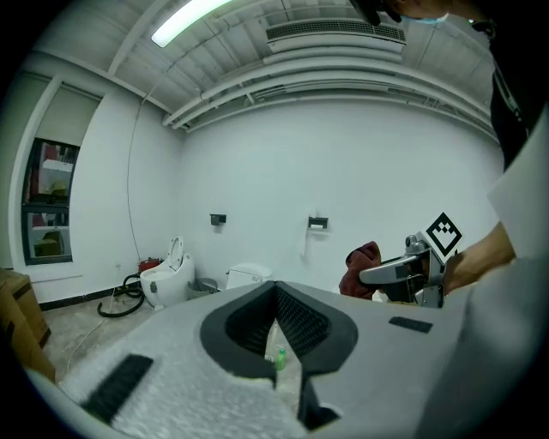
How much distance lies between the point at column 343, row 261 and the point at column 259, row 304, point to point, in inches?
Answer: about 50 inches
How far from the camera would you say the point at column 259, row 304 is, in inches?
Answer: about 3 inches
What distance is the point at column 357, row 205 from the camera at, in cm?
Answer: about 108 centimeters
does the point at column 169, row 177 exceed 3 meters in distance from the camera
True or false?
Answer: false
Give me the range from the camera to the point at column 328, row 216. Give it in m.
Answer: about 1.16 meters
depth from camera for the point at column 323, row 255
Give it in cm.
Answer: about 117 centimeters
